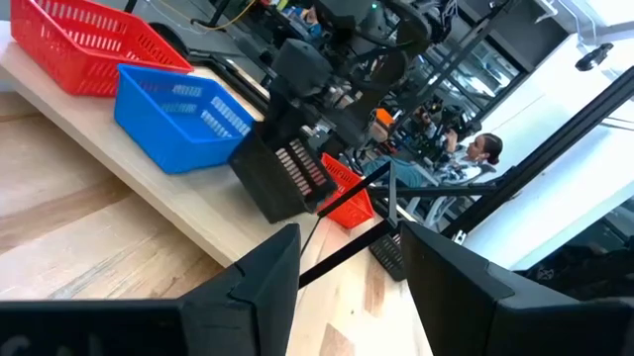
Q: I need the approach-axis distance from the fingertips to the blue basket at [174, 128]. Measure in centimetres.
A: 20 centimetres.
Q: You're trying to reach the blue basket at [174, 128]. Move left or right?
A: My answer: left.
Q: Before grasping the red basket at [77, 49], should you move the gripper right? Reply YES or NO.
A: NO.
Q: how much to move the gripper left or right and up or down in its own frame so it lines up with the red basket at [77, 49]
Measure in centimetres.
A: Move the gripper 23 centimetres to the left and 7 centimetres up.
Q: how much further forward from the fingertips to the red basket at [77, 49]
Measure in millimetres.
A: 211 millimetres along the approach axis.
